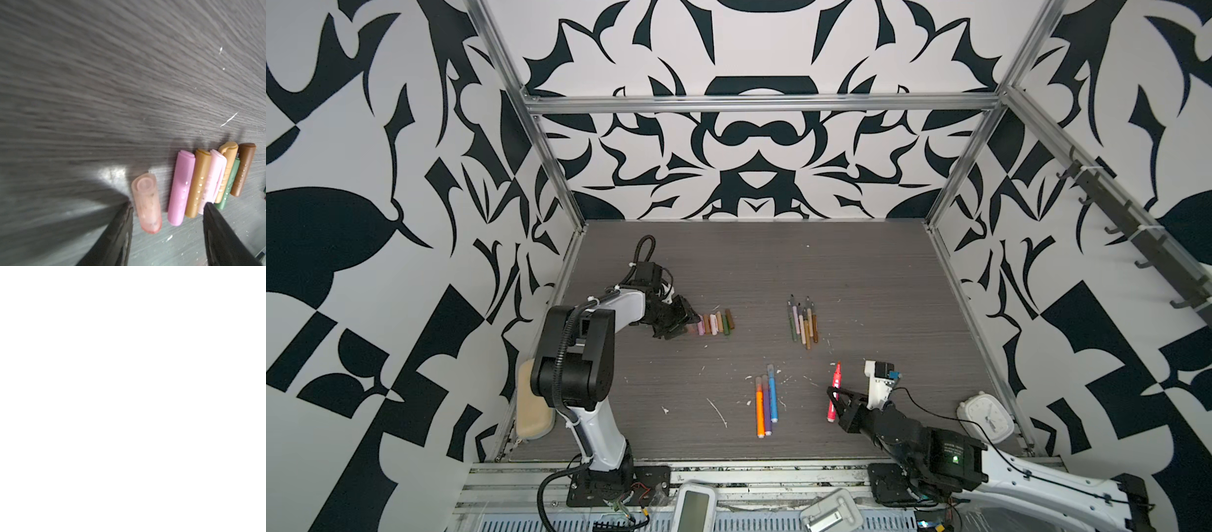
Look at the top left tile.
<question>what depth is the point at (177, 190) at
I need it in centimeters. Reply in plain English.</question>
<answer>From where the picture was taken, the point at (177, 190) is about 10.2 cm away.</answer>
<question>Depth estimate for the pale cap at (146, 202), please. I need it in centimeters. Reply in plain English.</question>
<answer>From the viewpoint of this photo, the pale cap at (146, 202) is 9.2 cm away.</answer>
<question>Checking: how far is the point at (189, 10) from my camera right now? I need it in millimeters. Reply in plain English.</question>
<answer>Along the camera's viewing axis, the point at (189, 10) is 70 mm out.</answer>
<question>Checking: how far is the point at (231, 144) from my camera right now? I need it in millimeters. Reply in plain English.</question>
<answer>Seen from the camera, the point at (231, 144) lies at a depth of 118 mm.</answer>
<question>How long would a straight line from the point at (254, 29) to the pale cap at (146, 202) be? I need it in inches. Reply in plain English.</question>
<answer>A string stretched from the point at (254, 29) to the pale cap at (146, 202) would measure 5.4 in.</answer>
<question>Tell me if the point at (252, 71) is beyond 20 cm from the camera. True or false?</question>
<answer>False.</answer>
